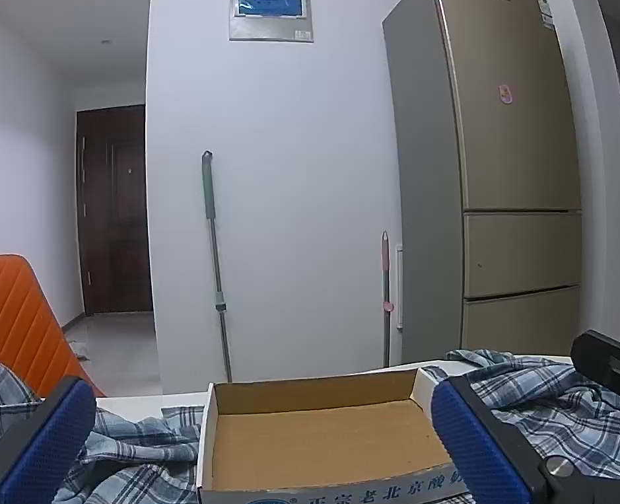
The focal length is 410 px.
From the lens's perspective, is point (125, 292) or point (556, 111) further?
point (125, 292)

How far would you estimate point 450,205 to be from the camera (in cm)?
117.2

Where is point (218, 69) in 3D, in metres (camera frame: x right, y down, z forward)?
(-0.330, -0.691, 1.388)

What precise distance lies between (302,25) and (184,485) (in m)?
1.591

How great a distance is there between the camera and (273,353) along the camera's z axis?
1.502m

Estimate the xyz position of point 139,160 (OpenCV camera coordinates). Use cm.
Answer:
(-170.0, -93.5, 376.9)

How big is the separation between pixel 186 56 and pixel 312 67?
0.485 meters

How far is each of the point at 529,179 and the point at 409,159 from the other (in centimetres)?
46.6

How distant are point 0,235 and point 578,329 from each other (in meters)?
3.223

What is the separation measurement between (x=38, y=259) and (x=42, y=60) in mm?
1756

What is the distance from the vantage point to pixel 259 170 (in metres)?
1.448

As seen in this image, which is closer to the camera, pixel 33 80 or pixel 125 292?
pixel 33 80

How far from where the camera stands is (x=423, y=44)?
1.190 meters

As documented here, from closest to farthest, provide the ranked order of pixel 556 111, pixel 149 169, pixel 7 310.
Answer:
pixel 7 310, pixel 556 111, pixel 149 169

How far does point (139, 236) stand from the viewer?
3.815 metres

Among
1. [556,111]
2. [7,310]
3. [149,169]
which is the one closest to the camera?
[7,310]

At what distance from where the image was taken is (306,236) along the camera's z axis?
149.9 centimetres

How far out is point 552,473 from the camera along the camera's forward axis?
65 mm

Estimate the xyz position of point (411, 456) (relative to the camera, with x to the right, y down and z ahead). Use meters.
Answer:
(0.099, 0.188, 0.337)

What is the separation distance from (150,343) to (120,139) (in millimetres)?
2139

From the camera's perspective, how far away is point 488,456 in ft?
0.261

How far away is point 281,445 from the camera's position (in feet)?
1.184

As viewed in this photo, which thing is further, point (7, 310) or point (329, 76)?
point (329, 76)
